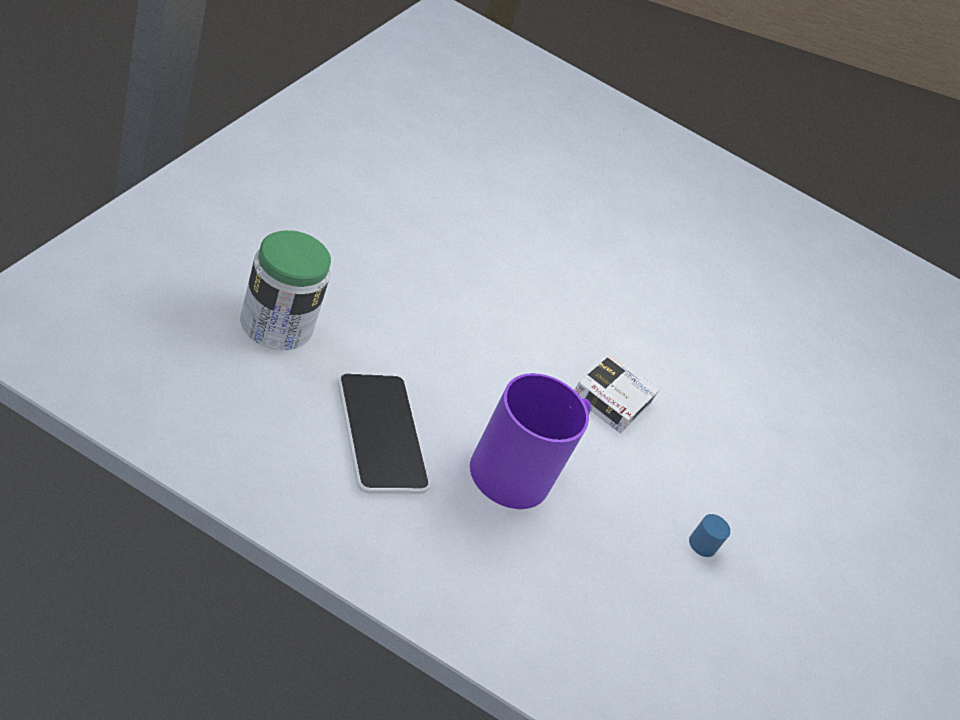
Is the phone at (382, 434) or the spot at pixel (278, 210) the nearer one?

phone at (382, 434)

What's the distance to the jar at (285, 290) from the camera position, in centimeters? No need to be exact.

114

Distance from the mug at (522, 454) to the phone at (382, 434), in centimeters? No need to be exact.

15

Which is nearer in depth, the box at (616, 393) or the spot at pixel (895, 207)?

box at (616, 393)

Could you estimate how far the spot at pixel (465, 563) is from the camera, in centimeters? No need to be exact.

109

